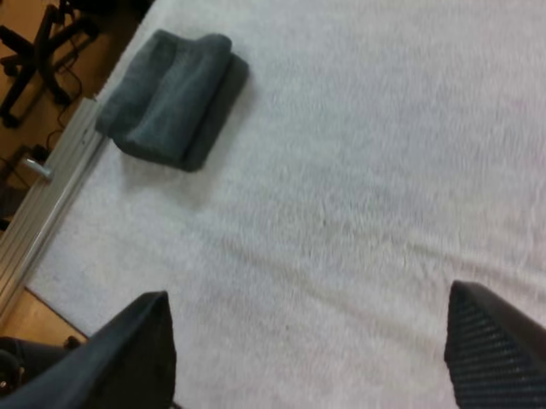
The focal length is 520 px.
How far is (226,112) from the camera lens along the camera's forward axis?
584mm

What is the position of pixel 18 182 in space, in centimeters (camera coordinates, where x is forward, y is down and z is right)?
(225.7, -12.8, -112.3)

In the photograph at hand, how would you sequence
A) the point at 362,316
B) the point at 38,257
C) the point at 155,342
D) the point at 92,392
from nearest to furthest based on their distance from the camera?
the point at 92,392
the point at 155,342
the point at 362,316
the point at 38,257

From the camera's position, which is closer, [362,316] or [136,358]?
[136,358]

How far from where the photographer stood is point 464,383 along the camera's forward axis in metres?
0.106

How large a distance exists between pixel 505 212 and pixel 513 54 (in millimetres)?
146

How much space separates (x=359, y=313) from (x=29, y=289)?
1.442ft

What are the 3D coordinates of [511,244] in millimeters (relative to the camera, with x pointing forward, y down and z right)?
(380, 24, 169)

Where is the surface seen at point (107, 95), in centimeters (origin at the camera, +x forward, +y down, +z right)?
(72.0, -16.2, -23.6)

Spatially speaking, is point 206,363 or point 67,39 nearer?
point 206,363

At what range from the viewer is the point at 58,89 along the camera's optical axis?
2.258 m

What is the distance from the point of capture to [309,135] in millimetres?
516

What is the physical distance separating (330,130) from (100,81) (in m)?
1.916

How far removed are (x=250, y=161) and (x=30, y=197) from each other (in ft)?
1.179

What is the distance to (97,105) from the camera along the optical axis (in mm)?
722

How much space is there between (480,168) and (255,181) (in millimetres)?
215

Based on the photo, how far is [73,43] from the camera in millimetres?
2387

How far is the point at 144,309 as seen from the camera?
0.099 m

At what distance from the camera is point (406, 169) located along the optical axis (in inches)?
17.63

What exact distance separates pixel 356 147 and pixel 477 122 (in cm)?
10.6

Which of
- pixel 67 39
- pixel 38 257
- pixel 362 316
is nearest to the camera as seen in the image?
pixel 362 316

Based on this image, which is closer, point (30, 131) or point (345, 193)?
point (345, 193)

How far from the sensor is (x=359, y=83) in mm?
513
